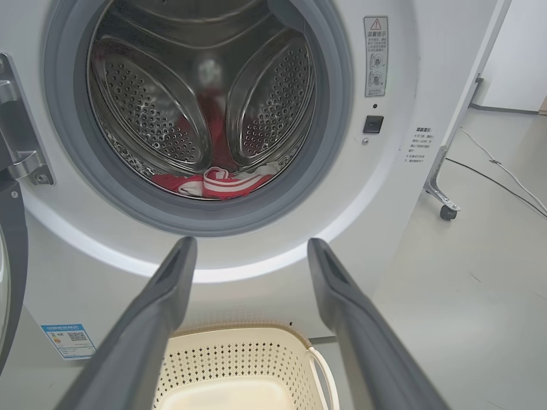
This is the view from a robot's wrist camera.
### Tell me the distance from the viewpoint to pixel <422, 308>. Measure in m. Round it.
0.70 m.

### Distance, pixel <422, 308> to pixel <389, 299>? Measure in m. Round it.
0.08 m.

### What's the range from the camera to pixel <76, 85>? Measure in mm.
269 mm.

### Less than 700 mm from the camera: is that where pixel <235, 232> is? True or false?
True.

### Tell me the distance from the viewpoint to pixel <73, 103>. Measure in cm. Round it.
27 cm.

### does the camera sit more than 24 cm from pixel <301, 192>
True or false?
True.

